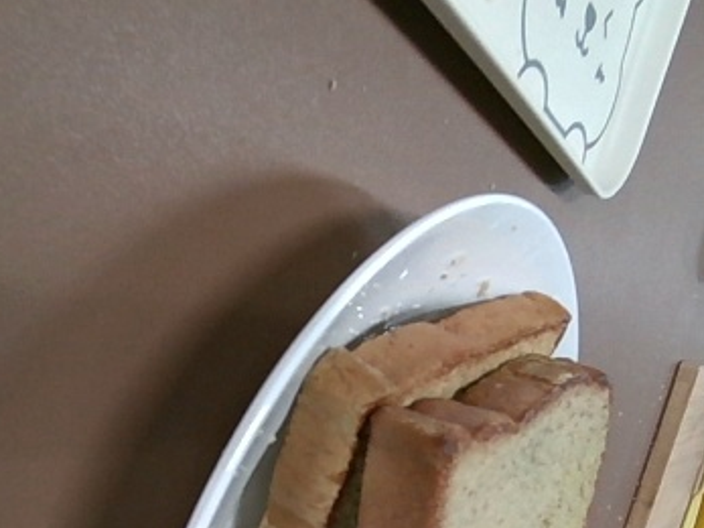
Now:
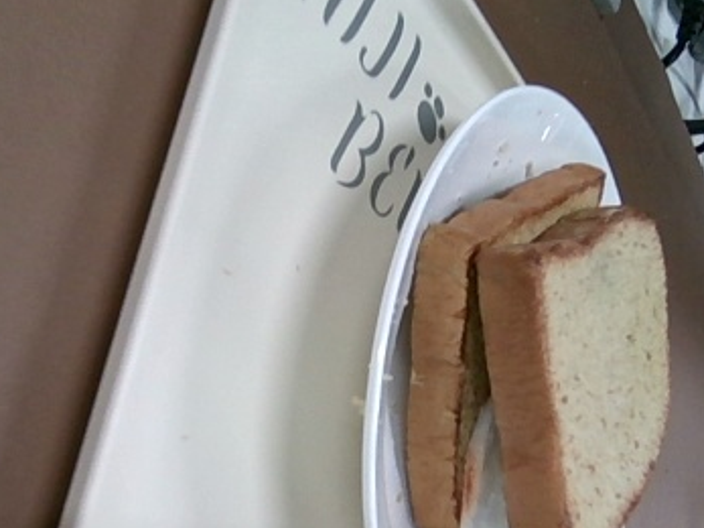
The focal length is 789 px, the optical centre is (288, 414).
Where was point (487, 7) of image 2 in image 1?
out of view
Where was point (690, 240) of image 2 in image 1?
out of view
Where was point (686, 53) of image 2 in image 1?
out of view
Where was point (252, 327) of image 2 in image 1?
out of view
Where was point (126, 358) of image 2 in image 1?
out of view
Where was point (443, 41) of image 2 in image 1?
out of view
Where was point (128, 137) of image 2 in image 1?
out of view
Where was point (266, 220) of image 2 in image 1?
out of view
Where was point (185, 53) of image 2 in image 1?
out of view
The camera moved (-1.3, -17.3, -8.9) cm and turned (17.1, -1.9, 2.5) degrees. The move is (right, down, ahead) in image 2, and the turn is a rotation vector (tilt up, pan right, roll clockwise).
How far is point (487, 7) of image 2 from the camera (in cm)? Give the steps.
In image 1: out of view, so can't triangulate
Estimated depth ≈ 30.6 cm
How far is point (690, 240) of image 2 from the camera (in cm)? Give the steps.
In image 1: out of view, so can't triangulate
Estimated depth ≈ 58.2 cm
